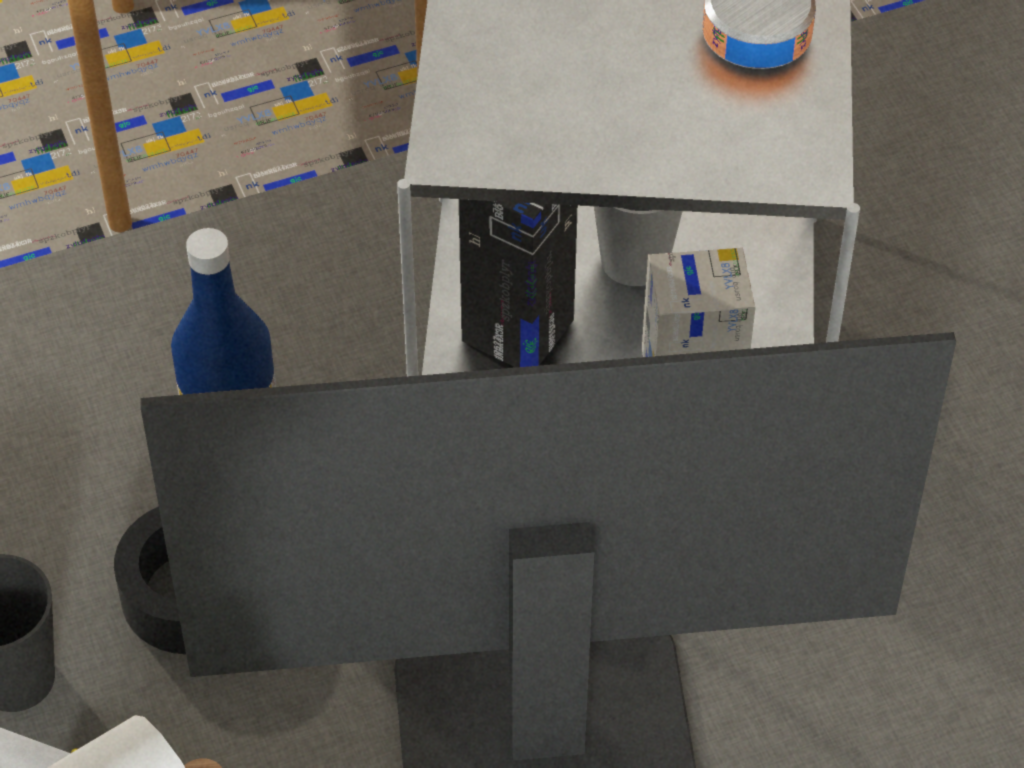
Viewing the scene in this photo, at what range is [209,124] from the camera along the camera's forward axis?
125.14 inches

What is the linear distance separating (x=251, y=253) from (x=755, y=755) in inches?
25.75

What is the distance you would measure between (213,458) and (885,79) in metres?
0.984

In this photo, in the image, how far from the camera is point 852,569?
1.809 metres

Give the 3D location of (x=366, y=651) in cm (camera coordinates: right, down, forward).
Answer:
(-10.5, 19.2, 182.7)

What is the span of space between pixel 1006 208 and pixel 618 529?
70.4cm

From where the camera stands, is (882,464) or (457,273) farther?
(457,273)

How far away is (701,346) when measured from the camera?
2.061 metres

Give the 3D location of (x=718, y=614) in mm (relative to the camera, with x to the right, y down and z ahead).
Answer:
(149, 167, 1837)

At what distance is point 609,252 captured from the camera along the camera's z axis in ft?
7.144

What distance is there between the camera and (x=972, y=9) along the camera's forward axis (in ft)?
7.997

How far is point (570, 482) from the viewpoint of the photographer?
1.689 metres

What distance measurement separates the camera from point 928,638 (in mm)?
1999

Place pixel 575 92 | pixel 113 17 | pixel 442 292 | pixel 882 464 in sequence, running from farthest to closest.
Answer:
pixel 113 17
pixel 442 292
pixel 575 92
pixel 882 464

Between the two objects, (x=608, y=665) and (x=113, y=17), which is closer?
(x=608, y=665)

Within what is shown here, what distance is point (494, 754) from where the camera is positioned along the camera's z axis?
192.2cm

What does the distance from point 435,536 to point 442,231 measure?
572mm

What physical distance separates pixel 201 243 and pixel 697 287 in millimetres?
421

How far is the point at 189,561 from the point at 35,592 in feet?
0.856

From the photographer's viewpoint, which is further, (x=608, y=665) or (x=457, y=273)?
(x=457, y=273)

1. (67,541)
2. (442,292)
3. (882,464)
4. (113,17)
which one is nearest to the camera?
(882,464)

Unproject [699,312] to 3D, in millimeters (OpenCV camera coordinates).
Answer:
(149, -57, 2026)

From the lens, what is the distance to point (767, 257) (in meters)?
2.225
